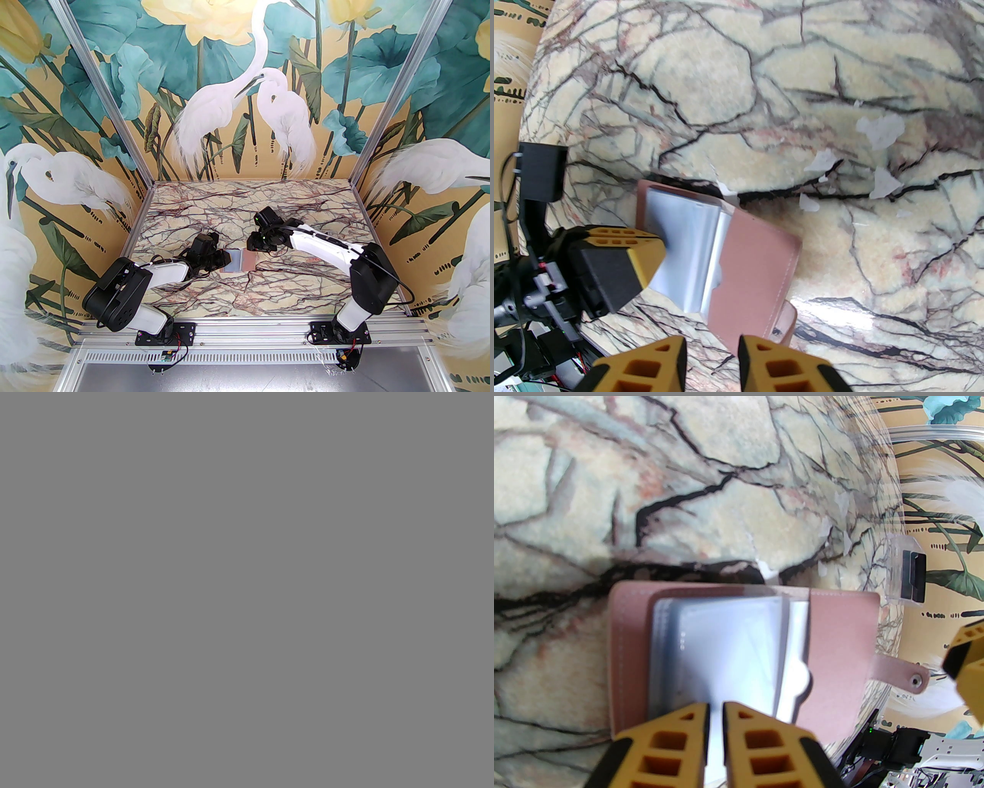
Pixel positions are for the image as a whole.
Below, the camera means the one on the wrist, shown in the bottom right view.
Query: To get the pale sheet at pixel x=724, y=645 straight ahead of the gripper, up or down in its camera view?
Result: Up
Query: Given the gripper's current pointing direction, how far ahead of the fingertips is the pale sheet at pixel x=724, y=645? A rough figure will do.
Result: ~1 centimeter
